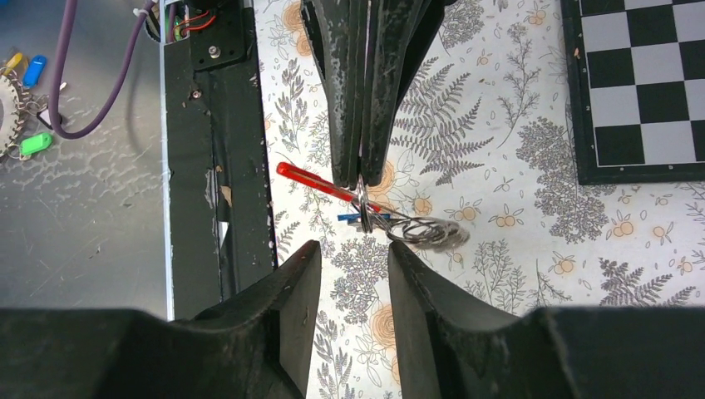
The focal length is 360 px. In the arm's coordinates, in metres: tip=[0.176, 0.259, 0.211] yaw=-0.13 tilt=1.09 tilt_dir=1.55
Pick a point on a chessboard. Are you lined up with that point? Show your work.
Chessboard: pixel (635, 39)
Spot straight below the gripper: (402, 263)
Gap right in the picture ≈ 0.214 m
Gap up in the picture ≈ 0.191 m
Picture right, in the arm's axes = (cos(yaw), sin(yaw)) = (cos(-0.13), sin(-0.13)) = (0.992, -0.130)
Picture up, in the arm's axes = (-sin(yaw), cos(yaw)) = (0.130, 0.992)
Move = gap right · picture right + gap up · picture up = 0.214 · (0.992, -0.130) + 0.191 · (0.130, 0.992) = (0.237, 0.162) m
Goal = tip + move = (0.176, 0.259) + (0.237, 0.162) = (0.413, 0.421) m
Distance to move = √(0.237² + 0.162²) = 0.287 m
Lined up (within 0.02 m)? 0.287 ≥ 0.02, so no
